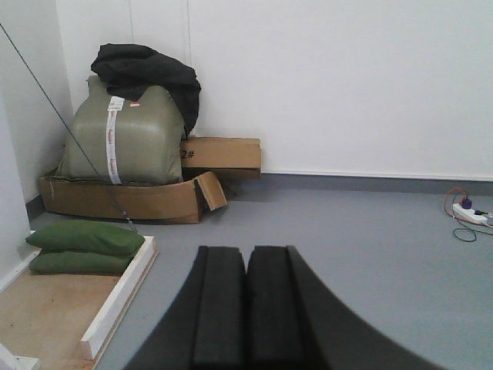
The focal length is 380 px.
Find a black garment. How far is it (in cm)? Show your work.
Position in the image: (131, 67)
Edges: (97, 53), (198, 105)
Size in pixels = sqrt((198 - 97)**2 + (105 - 53)**2) = 114 px
Actual size ~ 60.6 cm
Distance = focal length * actual size / size in pixels = 380 * 60.6 / 114 = 202.0 cm
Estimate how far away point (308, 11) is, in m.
2.146
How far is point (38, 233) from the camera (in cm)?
160.7
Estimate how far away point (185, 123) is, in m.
2.211
